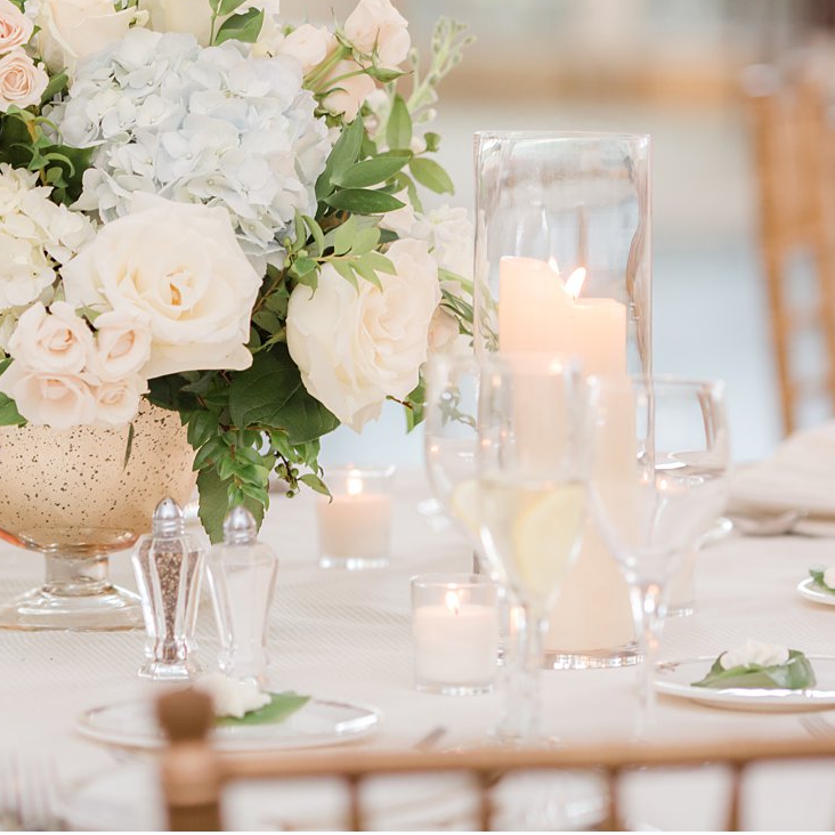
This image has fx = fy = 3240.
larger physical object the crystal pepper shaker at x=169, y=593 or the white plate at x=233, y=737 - the white plate
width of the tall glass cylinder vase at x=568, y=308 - 0.3 feet
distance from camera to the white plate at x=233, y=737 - 5.1 feet
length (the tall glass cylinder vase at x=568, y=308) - 1.0 feet
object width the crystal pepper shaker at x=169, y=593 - 0.1 feet
